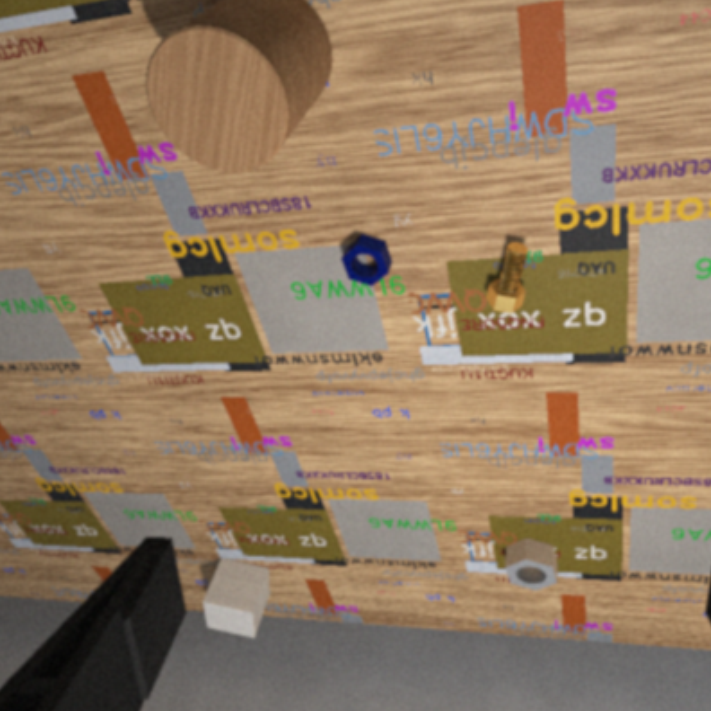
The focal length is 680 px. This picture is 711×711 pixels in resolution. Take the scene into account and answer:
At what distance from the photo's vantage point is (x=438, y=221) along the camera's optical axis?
0.387m

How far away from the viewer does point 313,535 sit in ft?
2.053

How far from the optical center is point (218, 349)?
49.6 centimetres

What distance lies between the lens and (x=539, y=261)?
389 mm

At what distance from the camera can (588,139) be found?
1.104 ft

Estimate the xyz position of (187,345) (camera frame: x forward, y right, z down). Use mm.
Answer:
(501, -121, -8)

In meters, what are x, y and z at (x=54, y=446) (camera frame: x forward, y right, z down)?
(0.622, -0.264, 0.079)

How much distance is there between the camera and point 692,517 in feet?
1.642

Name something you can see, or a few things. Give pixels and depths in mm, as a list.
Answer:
- cube [237,596]: 655 mm
- bolt [509,280]: 385 mm
- nut [363,270]: 414 mm
- cylinder [239,78]: 279 mm

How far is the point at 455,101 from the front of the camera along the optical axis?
1.116 feet

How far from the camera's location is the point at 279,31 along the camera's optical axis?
0.954ft
